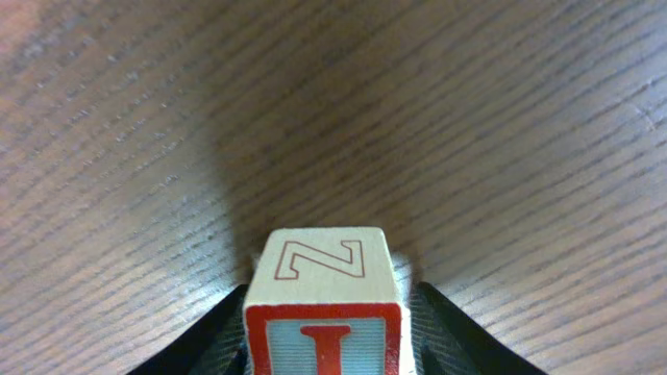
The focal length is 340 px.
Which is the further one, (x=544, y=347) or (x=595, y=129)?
(x=544, y=347)

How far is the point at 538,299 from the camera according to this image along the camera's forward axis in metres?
0.095

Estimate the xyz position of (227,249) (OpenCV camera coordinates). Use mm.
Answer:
(-28, 17, 92)

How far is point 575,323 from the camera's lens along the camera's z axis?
0.321 feet

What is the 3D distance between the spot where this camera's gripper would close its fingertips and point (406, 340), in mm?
27

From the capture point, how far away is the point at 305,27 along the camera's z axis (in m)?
0.073

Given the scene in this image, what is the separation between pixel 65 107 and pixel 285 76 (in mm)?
53

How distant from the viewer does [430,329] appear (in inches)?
2.87

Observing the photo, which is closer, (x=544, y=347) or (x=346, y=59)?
(x=346, y=59)

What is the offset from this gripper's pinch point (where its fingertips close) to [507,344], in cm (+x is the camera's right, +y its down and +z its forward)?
(5.3, 1.3, 0.6)

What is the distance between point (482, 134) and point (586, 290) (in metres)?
0.056

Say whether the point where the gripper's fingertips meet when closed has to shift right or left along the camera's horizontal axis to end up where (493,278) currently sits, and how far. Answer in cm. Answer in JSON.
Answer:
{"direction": "right", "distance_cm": 4.5}

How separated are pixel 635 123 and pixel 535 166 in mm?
24

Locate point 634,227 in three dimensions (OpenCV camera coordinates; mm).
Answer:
(79, 11, 87)

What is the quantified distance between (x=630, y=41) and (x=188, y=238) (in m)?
0.114

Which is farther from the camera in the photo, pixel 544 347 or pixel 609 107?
pixel 544 347

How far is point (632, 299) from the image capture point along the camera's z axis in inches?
3.72

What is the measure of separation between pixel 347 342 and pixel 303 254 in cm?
2.1

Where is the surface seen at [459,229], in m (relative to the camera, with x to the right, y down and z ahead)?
(0.034, 0.012, 0.088)

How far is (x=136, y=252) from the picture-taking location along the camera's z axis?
0.304 ft

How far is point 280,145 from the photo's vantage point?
0.268 feet

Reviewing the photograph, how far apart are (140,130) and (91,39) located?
0.071 ft

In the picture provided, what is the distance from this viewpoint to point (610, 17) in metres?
0.071

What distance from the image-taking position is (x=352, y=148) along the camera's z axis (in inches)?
3.22
